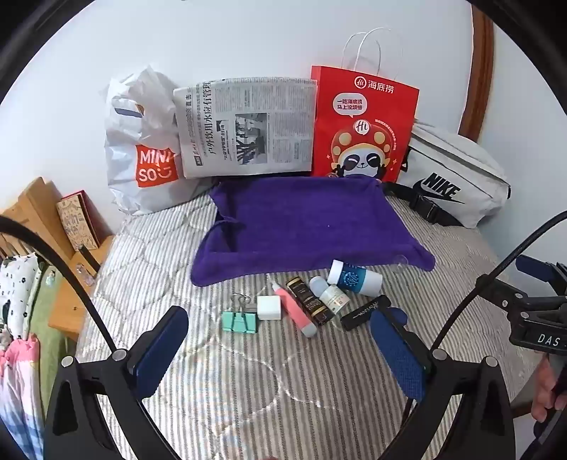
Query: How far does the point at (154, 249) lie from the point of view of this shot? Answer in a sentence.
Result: The depth of the point at (154, 249) is 34.7 cm.
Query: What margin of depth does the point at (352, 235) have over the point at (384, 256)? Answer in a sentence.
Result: How much farther the point at (352, 235) is than the point at (384, 256) from the camera: 5.6 cm.
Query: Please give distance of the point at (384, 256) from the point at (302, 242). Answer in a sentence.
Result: Going straight from the point at (384, 256) to the point at (302, 242) covers 13.7 cm.
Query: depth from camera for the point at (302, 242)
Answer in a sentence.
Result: The camera's distance to the point at (302, 242) comes out to 35.5 cm.
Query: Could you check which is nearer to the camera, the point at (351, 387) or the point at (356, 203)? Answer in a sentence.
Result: From the camera's viewpoint, the closer of the point at (351, 387) and the point at (356, 203) is the point at (351, 387).
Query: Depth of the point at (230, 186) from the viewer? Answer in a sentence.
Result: Measured from the camera, the point at (230, 186) is 42.0 cm away.
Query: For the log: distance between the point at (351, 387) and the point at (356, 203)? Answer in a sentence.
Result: The point at (356, 203) lies at a distance from the point at (351, 387) of about 35.0 cm.
